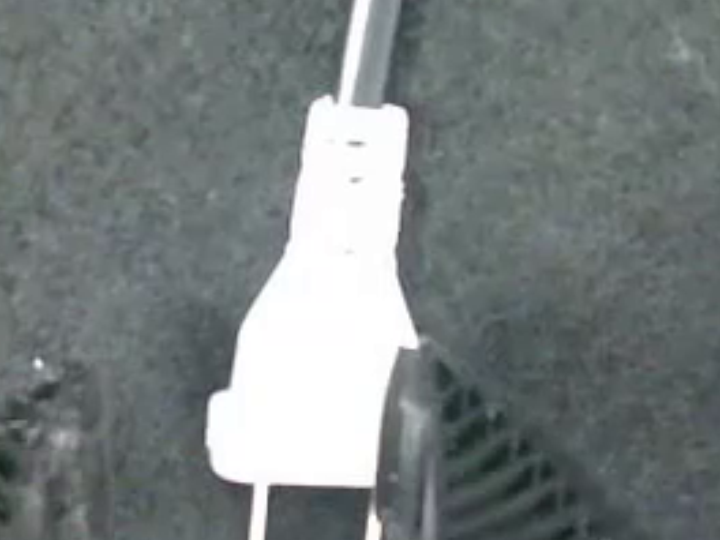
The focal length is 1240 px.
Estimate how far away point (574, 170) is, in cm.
12.4
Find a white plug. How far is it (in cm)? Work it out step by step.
Location: (323, 336)
Edges: (242, 321), (392, 365)
Span in pixels = sqrt((392 - 242)**2 + (365 - 321)**2) = 156 px
True span ~ 1.5 cm
Depth = focal length * true span / span in pixels = 1240 * 1.5 / 156 = 11.9 cm
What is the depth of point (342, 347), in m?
0.12
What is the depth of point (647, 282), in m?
0.13
